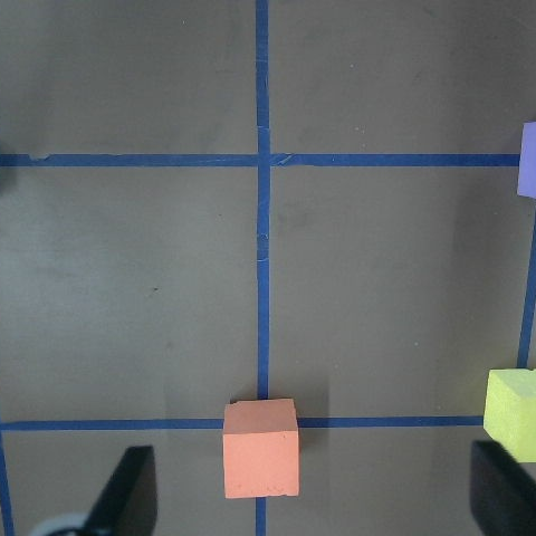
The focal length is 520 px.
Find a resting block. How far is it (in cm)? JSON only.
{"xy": [260, 436], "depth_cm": 41.7}
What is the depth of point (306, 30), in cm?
40.5
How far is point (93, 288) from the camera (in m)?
0.447
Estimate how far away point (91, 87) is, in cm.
41.1
